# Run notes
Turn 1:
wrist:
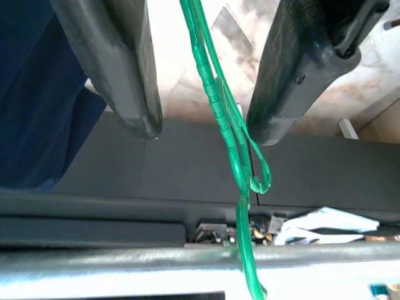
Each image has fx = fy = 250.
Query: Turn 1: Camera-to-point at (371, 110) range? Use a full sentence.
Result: From where the picture was taken, the point at (371, 110) is about 1.181 m away.
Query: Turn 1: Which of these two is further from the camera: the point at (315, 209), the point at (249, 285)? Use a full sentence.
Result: Out of the point at (315, 209) and the point at (249, 285), the one further from the camera is the point at (315, 209).
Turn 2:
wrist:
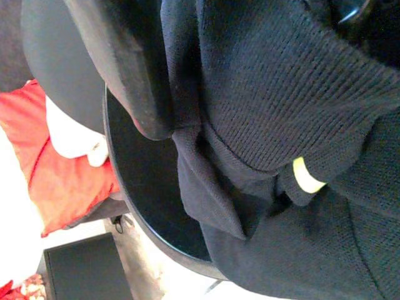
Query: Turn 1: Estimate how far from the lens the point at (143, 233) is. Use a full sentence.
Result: From where the picture was taken, the point at (143, 233) is about 0.823 m away.
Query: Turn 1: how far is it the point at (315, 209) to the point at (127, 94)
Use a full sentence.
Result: The distance separating the point at (315, 209) and the point at (127, 94) is roughly 0.878 m.
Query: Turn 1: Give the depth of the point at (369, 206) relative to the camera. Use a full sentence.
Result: The point at (369, 206) lies at roughly 0.855 m from the camera.
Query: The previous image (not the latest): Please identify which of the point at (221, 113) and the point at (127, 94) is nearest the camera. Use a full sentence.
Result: Between the point at (221, 113) and the point at (127, 94), the one more in the foreground is the point at (127, 94).
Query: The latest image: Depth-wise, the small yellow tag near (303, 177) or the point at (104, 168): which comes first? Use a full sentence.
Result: From the camera's viewpoint, the closer of the small yellow tag near (303, 177) and the point at (104, 168) is the small yellow tag near (303, 177).
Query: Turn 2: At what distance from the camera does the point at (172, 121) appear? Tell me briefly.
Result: The depth of the point at (172, 121) is 0.087 m.
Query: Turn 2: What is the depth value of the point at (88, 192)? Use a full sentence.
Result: The estimated depth of the point at (88, 192) from the camera is 0.730 m.
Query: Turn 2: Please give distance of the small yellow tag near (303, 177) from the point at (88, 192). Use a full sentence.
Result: A string stretched from the small yellow tag near (303, 177) to the point at (88, 192) would measure 0.751 m.
